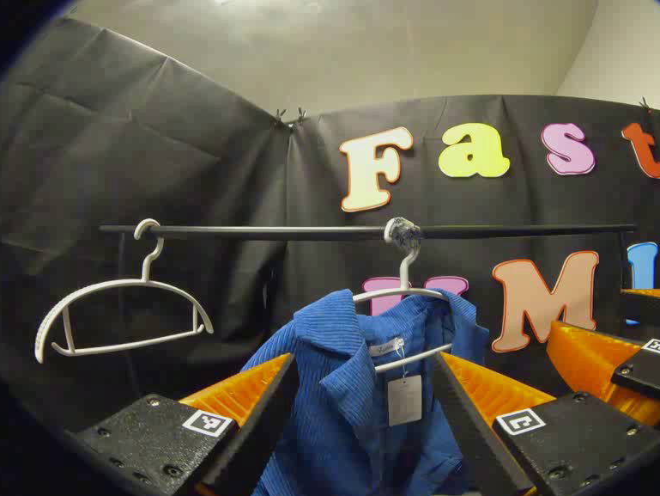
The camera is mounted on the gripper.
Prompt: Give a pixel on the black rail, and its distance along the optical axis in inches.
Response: [366, 232], 11.5 inches

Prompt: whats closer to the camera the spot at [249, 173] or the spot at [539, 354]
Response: The spot at [539, 354]

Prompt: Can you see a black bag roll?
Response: No

